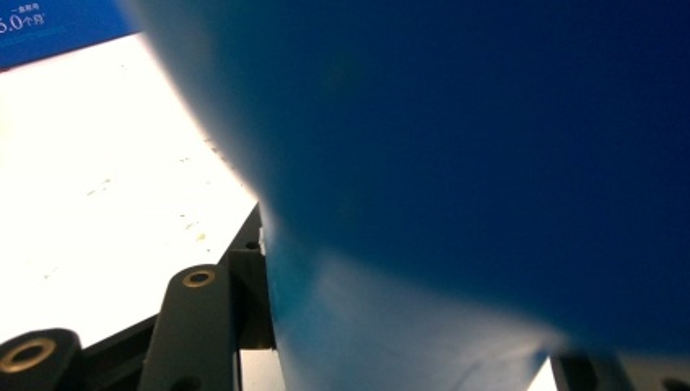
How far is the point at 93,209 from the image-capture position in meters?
0.191

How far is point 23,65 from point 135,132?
15.4 centimetres

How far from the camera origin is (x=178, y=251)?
0.174 metres

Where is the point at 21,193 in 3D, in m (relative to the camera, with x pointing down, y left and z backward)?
(-0.001, 0.182, -0.198)

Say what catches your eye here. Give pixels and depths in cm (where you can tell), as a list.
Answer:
- box wall [49, 28]: 29.5 cm
- blue bottle [454, 163]

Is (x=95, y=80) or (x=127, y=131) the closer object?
(x=127, y=131)

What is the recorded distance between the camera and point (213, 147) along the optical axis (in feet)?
0.749

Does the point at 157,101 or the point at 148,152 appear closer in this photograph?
the point at 148,152

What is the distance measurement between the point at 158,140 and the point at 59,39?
0.174 m

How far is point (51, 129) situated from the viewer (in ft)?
0.779

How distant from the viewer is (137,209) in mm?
192

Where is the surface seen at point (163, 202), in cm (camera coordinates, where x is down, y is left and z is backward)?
(0.4, 10.0, -19.5)

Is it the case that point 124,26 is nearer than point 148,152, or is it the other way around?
point 148,152

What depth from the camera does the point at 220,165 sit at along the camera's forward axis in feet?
0.710

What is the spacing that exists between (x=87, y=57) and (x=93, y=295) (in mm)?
249

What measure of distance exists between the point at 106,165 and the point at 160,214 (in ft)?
0.197

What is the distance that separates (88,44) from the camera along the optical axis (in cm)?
32.0

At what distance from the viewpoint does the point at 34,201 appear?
19.4 cm
